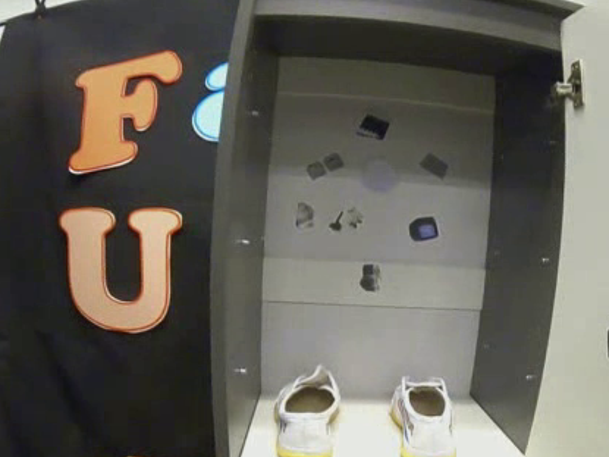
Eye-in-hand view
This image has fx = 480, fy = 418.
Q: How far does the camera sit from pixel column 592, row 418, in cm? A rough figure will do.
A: 33 centimeters.
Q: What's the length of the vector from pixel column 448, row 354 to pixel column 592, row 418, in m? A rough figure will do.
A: 0.39 meters.
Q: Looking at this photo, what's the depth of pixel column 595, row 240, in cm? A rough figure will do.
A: 38 centimeters.
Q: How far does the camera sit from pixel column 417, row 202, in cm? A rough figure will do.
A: 74 centimeters.
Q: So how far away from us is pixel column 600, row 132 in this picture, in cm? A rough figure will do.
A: 38 centimeters.
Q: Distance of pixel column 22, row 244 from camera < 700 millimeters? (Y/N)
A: N.
